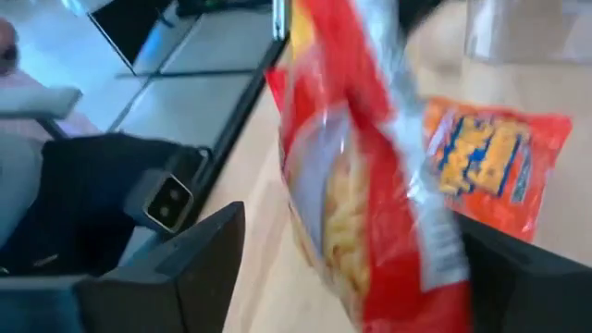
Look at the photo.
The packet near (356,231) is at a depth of 7.1 centimeters.
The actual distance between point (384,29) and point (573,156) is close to 24.9 centimeters.
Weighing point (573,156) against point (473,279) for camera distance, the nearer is point (473,279).
